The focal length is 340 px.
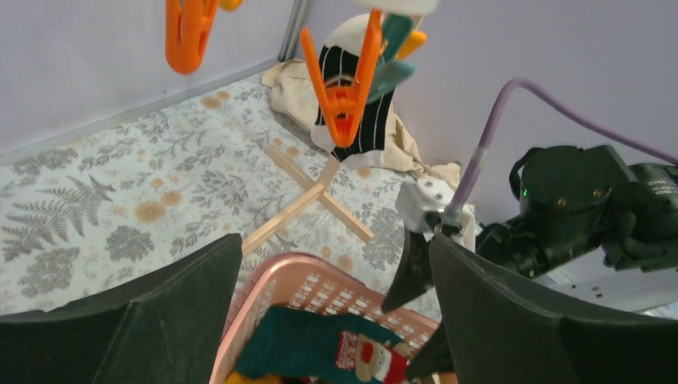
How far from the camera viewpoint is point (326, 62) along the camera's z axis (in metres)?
0.315

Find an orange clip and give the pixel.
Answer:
(345, 88)

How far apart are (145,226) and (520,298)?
1.806ft

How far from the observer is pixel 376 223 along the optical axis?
69.1 cm

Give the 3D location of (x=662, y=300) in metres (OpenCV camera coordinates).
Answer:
(0.407, 0.132, 0.430)

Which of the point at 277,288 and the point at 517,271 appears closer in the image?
the point at 517,271

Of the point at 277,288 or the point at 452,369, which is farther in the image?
the point at 277,288

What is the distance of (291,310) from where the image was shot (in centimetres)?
43.5

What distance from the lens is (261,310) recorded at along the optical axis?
16.44 inches

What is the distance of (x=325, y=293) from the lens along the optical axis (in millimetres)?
415

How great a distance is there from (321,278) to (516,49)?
1.923 feet

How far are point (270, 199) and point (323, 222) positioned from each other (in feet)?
0.346

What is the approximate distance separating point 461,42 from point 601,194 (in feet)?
1.870

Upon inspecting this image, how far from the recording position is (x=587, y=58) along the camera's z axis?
1.994ft

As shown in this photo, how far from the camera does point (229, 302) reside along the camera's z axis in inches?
5.24

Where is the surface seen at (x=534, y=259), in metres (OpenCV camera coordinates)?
(0.164, 0.054, 0.288)

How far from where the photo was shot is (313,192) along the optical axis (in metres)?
0.619

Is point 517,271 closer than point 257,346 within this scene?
Yes
